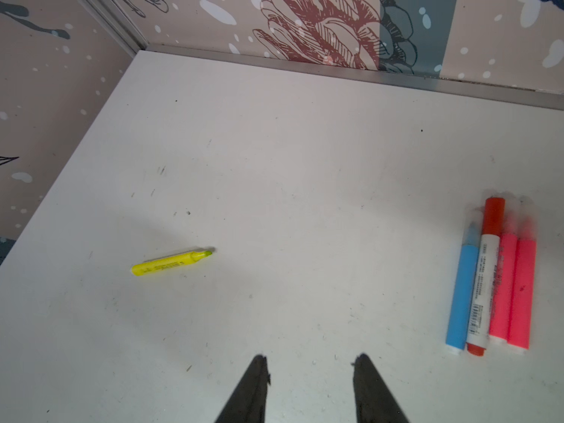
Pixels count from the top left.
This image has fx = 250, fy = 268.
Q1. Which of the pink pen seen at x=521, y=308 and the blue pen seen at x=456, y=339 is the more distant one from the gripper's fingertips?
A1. pink pen

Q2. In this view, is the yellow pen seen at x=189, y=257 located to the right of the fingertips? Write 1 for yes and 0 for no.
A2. 0

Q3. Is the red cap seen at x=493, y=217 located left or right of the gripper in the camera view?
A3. right

